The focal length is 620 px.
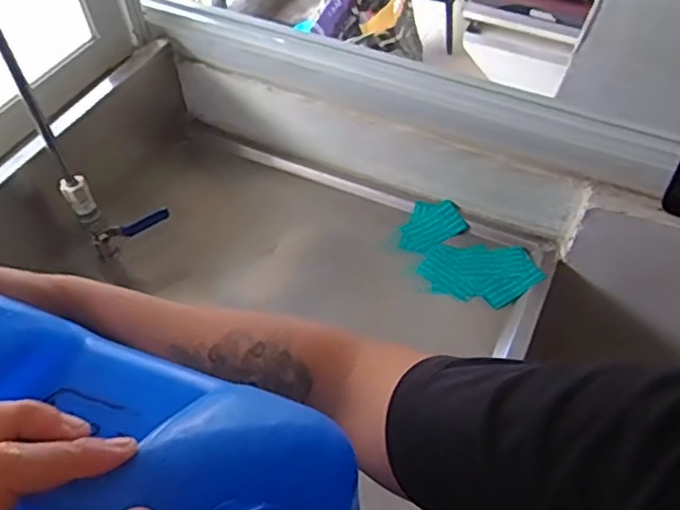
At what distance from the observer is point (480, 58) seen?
4.996ft

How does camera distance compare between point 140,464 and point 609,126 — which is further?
point 609,126

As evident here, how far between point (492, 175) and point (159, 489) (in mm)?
627

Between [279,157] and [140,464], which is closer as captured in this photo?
[140,464]

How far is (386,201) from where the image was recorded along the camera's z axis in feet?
2.846

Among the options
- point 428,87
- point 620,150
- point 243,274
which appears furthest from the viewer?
point 243,274

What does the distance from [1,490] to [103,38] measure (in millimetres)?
751

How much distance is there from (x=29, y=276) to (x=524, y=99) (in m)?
0.547

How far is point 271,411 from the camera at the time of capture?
29.8cm

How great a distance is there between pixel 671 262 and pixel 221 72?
2.077ft

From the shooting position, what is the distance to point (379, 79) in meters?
0.776

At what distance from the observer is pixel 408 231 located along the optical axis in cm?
83.5

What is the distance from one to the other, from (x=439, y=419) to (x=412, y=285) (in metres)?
0.479

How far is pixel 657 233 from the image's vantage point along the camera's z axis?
685 millimetres

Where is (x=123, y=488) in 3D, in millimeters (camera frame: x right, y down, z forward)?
(-79, 85, 233)

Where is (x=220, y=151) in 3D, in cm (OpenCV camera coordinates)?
(-17.4, -15.1, 93.1)

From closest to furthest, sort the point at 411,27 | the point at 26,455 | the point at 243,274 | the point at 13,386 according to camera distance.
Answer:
the point at 26,455, the point at 13,386, the point at 243,274, the point at 411,27

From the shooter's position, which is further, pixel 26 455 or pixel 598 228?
pixel 598 228

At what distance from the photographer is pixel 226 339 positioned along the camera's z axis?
1.422 feet

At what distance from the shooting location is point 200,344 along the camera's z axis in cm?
43.8

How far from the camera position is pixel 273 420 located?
28.4cm

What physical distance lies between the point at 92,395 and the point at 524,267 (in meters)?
0.584

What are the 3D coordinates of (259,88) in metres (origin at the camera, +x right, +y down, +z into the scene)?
(-0.110, -0.228, 0.864)
